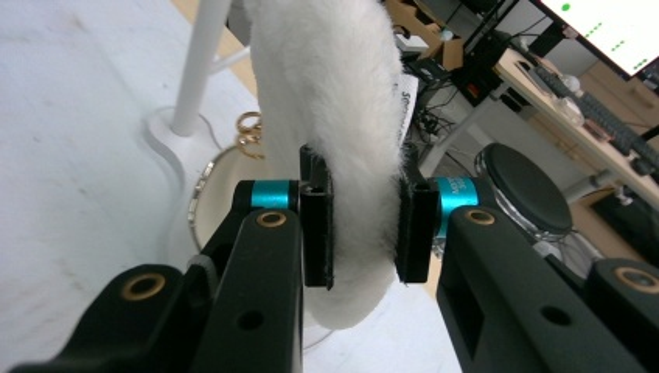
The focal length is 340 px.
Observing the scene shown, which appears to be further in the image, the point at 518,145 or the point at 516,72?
the point at 518,145

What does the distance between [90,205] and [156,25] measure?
26.5cm

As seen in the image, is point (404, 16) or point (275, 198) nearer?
point (275, 198)

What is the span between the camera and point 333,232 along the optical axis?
9.9cm

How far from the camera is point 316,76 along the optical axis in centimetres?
9.8

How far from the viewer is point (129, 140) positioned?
299 millimetres

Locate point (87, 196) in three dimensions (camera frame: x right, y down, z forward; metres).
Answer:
(-0.183, 0.008, 0.254)

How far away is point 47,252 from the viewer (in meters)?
0.221

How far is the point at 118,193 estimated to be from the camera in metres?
0.267

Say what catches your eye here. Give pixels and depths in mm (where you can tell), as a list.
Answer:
- plush [327,80]: 96 mm
- gold clasp [251,131]

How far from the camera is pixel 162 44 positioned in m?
0.395

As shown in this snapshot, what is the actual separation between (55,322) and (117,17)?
34.0 centimetres

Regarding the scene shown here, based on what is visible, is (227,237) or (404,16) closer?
(227,237)

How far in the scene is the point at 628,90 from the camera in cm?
208.3

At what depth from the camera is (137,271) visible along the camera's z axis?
0.060 meters

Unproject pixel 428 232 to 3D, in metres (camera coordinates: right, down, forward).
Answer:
(0.026, 0.012, 0.089)

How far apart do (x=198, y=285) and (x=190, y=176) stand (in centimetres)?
24.8

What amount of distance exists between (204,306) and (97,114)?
0.311 metres
